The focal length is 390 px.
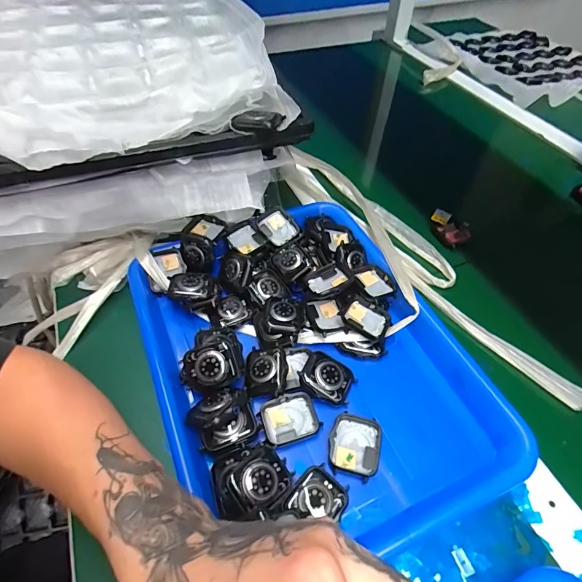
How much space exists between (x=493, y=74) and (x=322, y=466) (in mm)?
779

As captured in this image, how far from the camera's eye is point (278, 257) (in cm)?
41.1

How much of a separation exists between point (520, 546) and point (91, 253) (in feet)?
1.536

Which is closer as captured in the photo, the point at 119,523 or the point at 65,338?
the point at 119,523

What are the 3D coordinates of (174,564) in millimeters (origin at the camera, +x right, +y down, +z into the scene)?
(-51, 120, 169)

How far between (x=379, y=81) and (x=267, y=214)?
0.682 metres

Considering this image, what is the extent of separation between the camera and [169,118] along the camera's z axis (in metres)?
0.342

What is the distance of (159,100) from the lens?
351 millimetres

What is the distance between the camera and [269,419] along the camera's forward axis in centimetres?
31.7

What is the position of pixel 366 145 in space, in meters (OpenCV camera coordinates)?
(0.208, -0.402, 1.070)

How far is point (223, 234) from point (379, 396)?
22.0 cm

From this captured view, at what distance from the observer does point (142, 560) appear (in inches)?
6.86

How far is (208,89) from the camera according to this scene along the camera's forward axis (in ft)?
1.139

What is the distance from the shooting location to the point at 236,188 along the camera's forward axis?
1.318 ft

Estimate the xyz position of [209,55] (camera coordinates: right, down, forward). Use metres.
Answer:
(-0.082, -0.237, 0.389)

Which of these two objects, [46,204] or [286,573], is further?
[46,204]

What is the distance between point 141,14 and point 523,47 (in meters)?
0.791

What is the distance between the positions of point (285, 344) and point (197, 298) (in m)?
0.095

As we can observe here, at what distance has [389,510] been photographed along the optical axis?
0.278 m

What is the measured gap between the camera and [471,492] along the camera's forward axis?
0.880ft

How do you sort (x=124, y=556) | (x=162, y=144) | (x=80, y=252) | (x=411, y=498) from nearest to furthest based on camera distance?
(x=124, y=556) → (x=411, y=498) → (x=162, y=144) → (x=80, y=252)

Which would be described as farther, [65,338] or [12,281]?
[12,281]

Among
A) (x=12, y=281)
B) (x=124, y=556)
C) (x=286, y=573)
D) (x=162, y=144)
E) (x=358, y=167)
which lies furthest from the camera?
(x=12, y=281)
